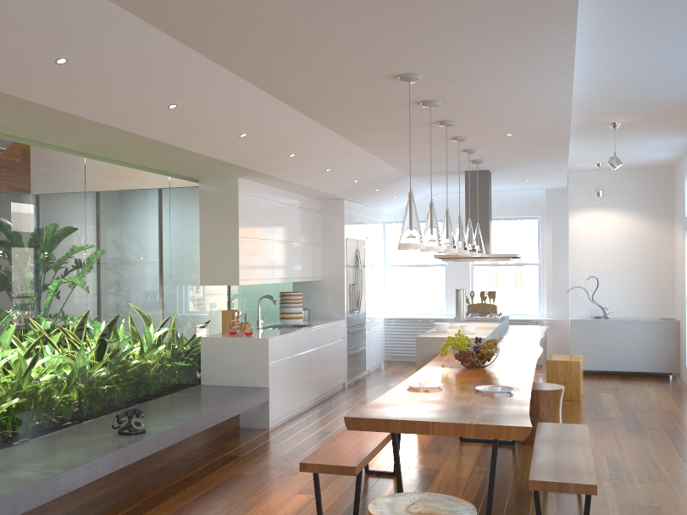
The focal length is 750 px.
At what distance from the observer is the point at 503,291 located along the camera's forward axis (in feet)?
36.8

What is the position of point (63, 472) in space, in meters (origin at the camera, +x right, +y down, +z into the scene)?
(-1.48, 1.13, 3.89)

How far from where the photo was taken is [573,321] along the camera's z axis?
9.93m

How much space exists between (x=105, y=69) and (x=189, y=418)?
2668mm

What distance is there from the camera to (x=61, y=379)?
16.2 feet

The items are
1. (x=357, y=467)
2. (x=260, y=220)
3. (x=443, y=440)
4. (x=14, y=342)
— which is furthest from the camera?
(x=260, y=220)

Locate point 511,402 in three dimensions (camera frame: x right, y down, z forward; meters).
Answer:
(0.90, 0.78, 4.05)

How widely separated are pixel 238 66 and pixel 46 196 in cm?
169

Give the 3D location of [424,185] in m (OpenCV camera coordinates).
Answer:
(1.08, -0.96, 10.06)

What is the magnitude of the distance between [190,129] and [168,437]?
2.03 m

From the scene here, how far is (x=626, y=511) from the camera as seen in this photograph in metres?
4.42

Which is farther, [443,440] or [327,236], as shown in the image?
[327,236]

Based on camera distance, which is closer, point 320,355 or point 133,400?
point 133,400

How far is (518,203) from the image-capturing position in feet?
36.4

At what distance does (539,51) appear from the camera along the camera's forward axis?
3.87 meters

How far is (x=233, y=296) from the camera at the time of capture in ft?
25.0

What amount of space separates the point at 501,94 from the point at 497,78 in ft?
1.41

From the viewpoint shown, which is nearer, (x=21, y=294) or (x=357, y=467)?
(x=357, y=467)

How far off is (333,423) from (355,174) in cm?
260

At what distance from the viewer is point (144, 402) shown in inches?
233

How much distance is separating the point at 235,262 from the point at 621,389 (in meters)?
4.87

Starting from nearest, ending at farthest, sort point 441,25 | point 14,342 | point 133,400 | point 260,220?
point 441,25 < point 14,342 < point 133,400 < point 260,220

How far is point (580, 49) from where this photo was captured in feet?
14.8
